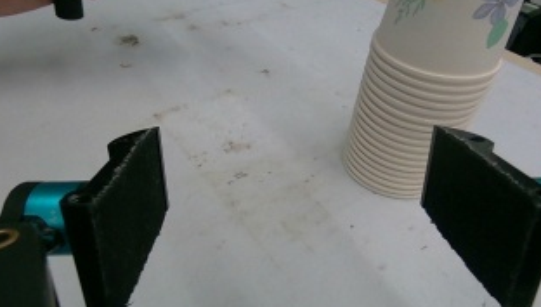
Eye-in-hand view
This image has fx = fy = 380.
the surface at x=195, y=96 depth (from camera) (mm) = 335
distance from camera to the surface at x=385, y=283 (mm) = 208
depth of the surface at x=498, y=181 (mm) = 82
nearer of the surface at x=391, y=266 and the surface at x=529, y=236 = surface at x=529, y=236
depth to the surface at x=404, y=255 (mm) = 222
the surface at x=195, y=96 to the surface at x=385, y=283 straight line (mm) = 220
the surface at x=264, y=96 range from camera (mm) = 341
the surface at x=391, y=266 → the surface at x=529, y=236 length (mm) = 152
